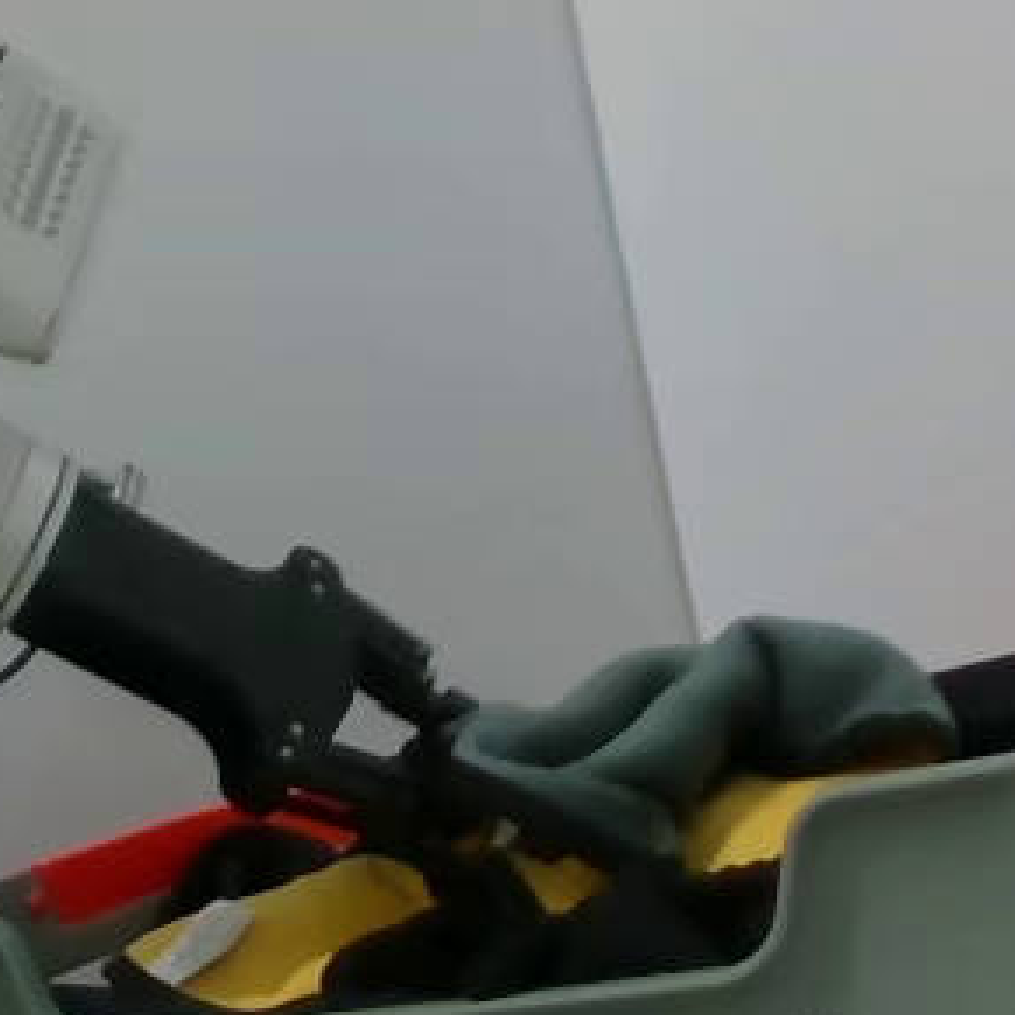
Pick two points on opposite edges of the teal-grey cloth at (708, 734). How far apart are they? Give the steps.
Real size: about 11.7 cm
Endpoints: (495, 809), (914, 663)
Size in the image = sqrt((914 - 495)^2 + (809 - 663)^2) = 444 px
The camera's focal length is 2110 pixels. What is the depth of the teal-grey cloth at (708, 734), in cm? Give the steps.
Distance = focal length * real size / size in the image = 2110 * 11.7 / 444 = 55.6 cm
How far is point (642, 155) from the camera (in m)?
0.835
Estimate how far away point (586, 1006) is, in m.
0.467
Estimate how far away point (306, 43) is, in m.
0.808
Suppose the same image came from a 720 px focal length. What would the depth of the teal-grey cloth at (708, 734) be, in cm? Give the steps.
Distance = focal length * real size / size in the image = 720 * 11.7 / 444 = 19.0 cm
